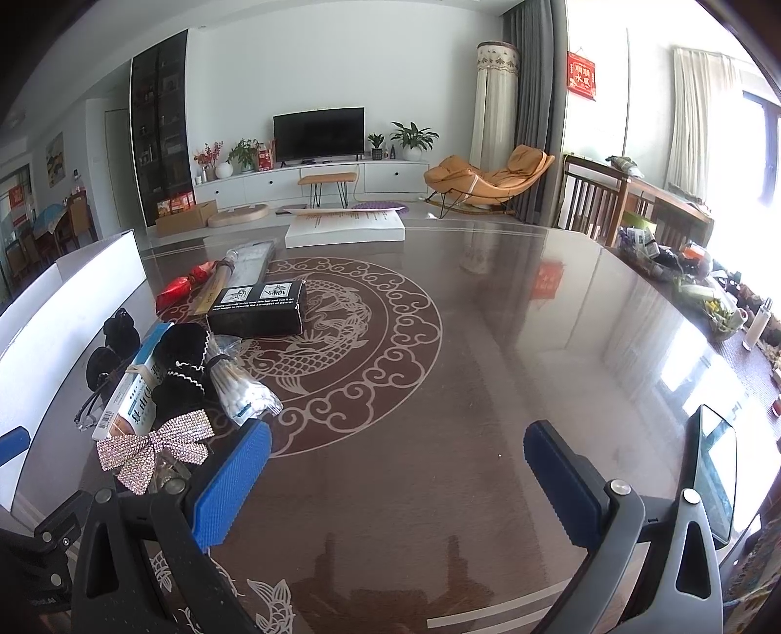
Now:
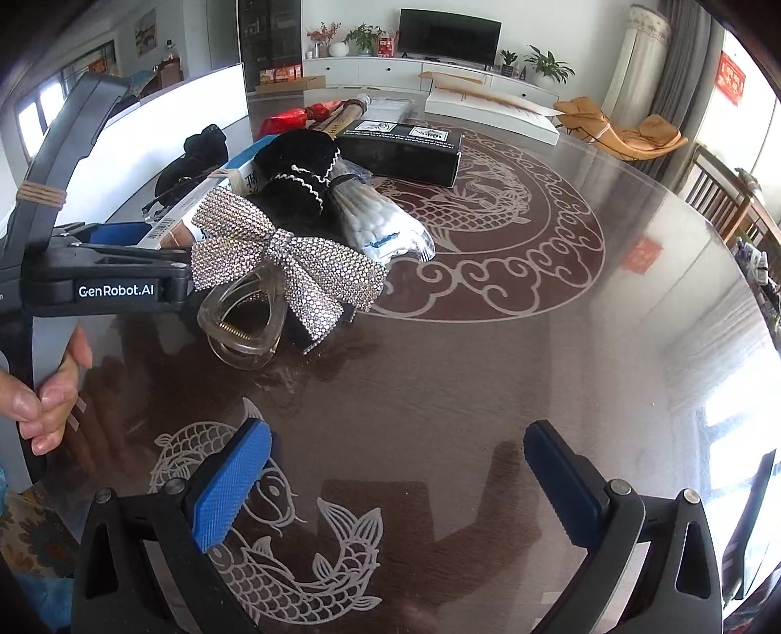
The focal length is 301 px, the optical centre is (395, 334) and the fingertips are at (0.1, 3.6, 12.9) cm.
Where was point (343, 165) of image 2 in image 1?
[215, 343]
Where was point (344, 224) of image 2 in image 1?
[220, 401]
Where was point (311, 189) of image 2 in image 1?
[191, 380]
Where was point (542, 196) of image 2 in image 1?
[381, 308]
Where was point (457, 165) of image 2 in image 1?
[300, 313]
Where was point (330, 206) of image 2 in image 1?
[211, 385]
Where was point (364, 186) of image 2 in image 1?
[229, 363]
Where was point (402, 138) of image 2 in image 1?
[254, 305]
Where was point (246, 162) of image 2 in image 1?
[148, 356]
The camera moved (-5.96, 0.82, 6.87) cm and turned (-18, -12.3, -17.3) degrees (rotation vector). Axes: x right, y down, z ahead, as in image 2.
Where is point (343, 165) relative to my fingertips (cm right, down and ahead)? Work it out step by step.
Same point in image 1: (215, 343)
Lens distortion: too large to triangulate
Depth by eye ≈ 18.7 cm
Right of the camera ≈ -3.7 cm
Down from the camera ≈ -12.0 cm
Offset = (right, down, depth) − fingertips = (-3.7, -12.0, 18.7) − (0.1, 3.6, 12.9) = (-3.8, -15.6, 5.8) cm
Between the fingers? no
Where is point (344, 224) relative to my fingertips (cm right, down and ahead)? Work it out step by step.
Same point in image 1: (220, 401)
Lens distortion: too large to triangulate
Depth by eye ≈ 14.8 cm
Right of the camera ≈ -2.7 cm
Down from the camera ≈ -5.8 cm
Offset = (right, down, depth) − fingertips = (-2.7, -5.8, 14.8) − (0.1, 3.6, 12.9) = (-2.8, -9.4, 1.9) cm
Between the fingers? no
